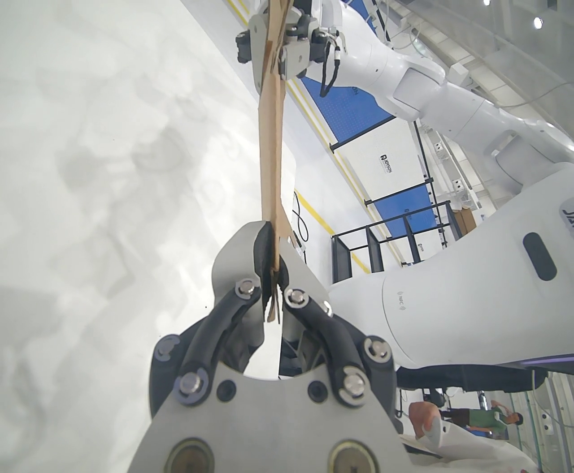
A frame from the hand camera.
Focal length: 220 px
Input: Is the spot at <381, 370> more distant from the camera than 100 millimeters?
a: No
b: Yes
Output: a
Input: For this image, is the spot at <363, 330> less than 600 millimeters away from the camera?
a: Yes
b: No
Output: a
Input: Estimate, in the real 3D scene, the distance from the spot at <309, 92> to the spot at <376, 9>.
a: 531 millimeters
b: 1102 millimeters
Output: b
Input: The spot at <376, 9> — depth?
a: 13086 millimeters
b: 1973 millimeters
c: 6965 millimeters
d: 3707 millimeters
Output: b
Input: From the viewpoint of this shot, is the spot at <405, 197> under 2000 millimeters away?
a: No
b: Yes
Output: a
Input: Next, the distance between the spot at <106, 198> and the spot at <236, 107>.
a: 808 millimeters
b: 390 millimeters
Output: b
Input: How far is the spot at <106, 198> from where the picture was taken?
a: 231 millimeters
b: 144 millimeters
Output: a
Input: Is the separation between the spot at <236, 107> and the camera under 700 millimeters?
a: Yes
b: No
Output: a
